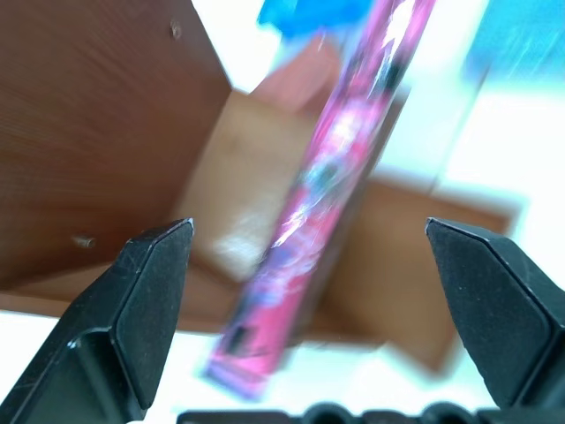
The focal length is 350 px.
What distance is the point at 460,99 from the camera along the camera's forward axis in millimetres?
360

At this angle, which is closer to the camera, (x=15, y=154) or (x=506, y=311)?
(x=506, y=311)

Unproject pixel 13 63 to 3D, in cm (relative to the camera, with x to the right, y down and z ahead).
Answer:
(-11.1, -6.2, 14.2)

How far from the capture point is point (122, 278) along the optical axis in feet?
0.228

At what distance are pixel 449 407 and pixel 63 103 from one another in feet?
0.655

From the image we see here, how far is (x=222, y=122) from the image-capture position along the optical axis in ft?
1.130

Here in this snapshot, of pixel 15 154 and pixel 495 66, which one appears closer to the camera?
pixel 15 154

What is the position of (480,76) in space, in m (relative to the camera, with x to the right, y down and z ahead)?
(0.201, -0.139, 0.349)

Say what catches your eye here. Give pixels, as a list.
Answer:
- book [330, 189]

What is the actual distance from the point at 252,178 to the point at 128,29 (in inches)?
6.77

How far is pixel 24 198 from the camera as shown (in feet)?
0.558

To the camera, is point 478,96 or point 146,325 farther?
point 478,96

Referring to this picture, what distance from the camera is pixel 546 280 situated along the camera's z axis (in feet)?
0.227

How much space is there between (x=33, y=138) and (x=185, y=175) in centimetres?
18.2

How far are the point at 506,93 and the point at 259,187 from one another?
0.253m

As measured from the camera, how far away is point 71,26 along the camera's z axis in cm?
16.1

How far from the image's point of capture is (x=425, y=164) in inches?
14.51

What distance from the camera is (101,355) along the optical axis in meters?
0.062
